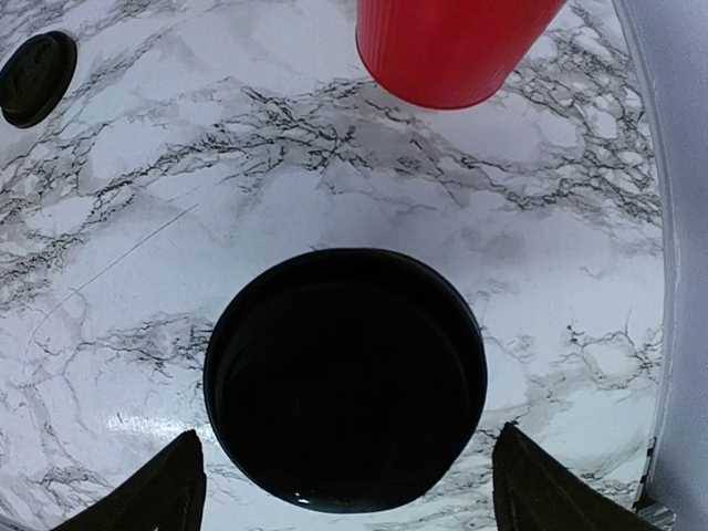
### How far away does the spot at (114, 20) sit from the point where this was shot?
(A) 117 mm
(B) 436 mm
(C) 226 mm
(C) 226 mm

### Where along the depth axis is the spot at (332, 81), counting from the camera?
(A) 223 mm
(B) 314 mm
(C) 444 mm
(A) 223 mm

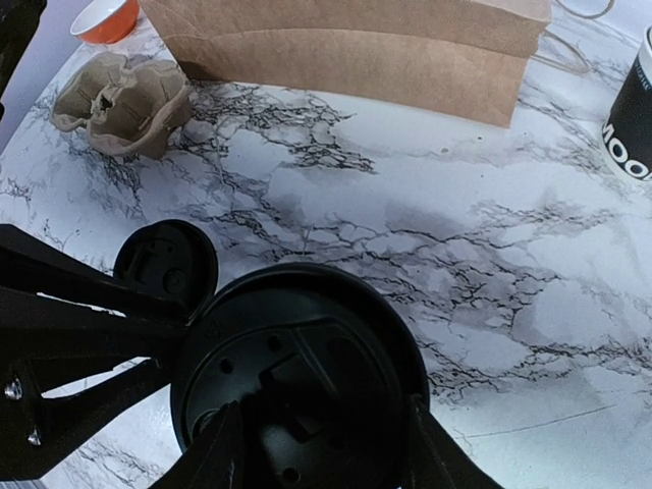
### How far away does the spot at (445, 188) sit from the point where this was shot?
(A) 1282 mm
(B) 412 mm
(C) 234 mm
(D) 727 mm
(C) 234 mm

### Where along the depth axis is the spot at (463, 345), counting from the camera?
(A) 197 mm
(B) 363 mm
(A) 197 mm

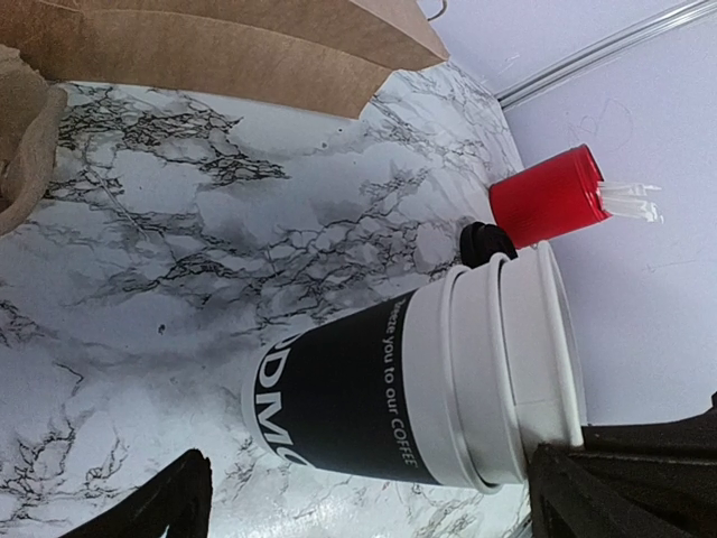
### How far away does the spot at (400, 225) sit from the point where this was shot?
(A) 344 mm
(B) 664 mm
(A) 344 mm

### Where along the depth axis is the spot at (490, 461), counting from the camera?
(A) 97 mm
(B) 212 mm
(A) 97 mm

